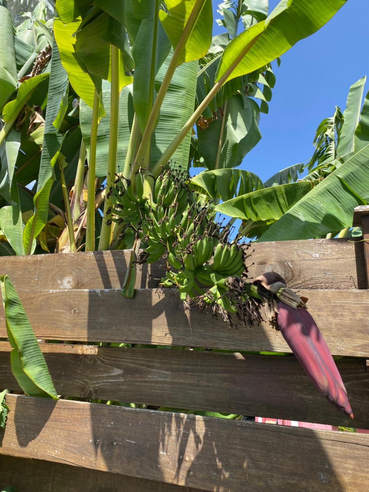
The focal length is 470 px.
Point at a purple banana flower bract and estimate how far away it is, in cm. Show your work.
Position in the image: (313, 354)
Edges: (281, 301), (350, 417)
Size in the image = √((350 − 281)² + (417 − 301)²) = 135 px
Actual size ≈ 29.3 cm
Distance = focal length × actual size / size in the image = 470 × 29.3 / 135 = 102.0 cm
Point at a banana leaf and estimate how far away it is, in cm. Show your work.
Position in the image: (48, 149)
Edges: (29, 253), (54, 39)
Size in the image = √((54 − 29)² + (253 − 39)²) = 215 px
Actual size ≈ 89.0 cm
Distance = focal length × actual size / size in the image = 470 × 89.0 / 215 = 194.6 cm
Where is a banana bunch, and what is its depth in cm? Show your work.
Position in the image: (185, 240)
Edges: (118, 176), (244, 309)
Size in the image = √((244 − 118)² + (309 − 176)²) = 183 px
Actual size ≈ 50.6 cm
Distance = focal length × actual size / size in the image = 470 × 50.6 / 183 = 130.0 cm
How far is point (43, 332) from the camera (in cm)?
161.5
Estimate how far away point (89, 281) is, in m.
1.68
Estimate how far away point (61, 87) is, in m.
2.07
